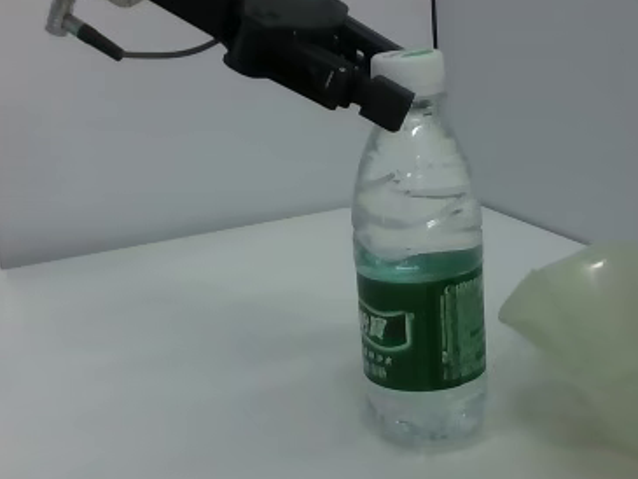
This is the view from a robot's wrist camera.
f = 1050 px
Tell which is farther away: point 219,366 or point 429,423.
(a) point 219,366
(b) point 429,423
(a)
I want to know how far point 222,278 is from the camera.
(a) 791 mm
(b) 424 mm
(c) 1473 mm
(a)
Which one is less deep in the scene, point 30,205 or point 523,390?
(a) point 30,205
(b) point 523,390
(b)
